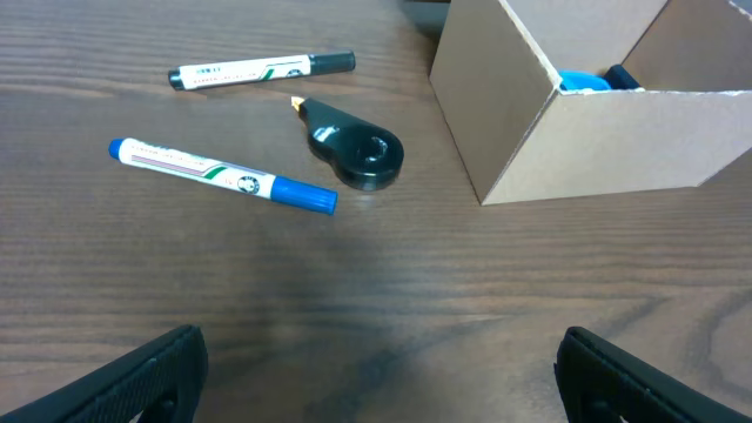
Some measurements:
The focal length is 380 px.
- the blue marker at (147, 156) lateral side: left
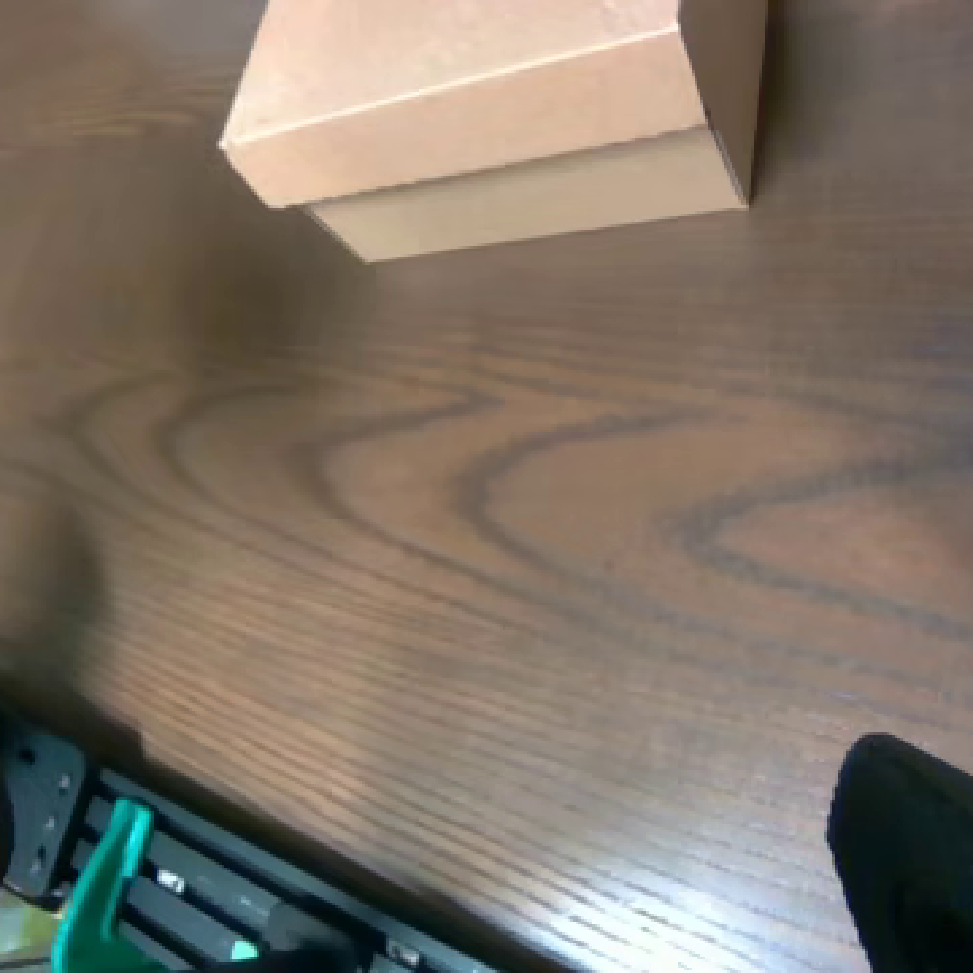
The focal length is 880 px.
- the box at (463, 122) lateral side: right
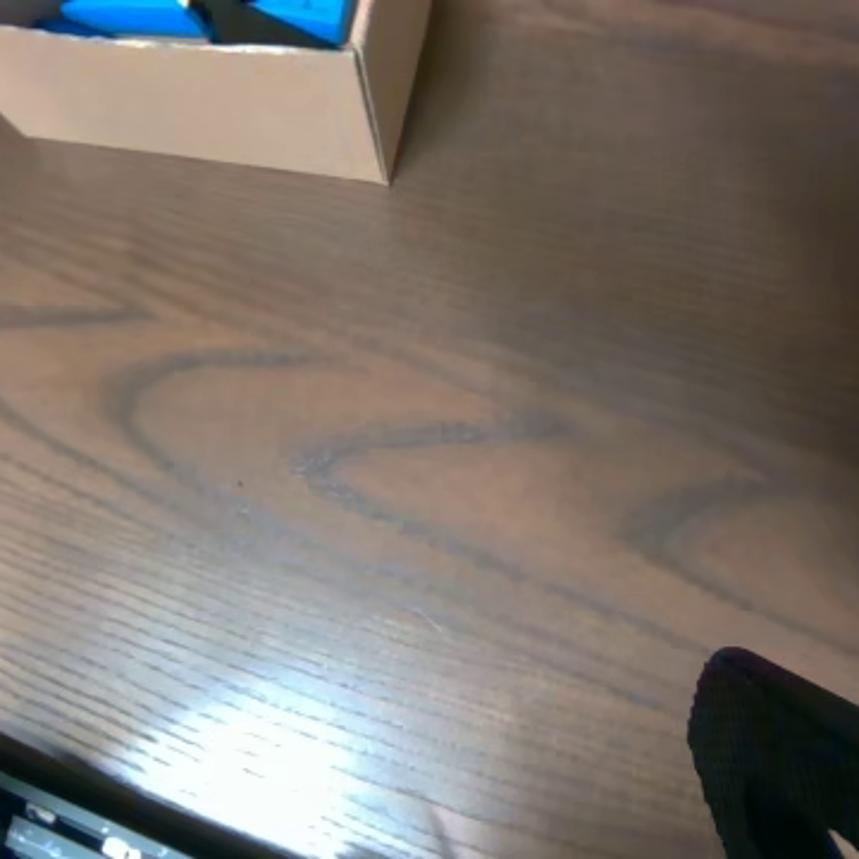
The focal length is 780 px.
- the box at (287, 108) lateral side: left
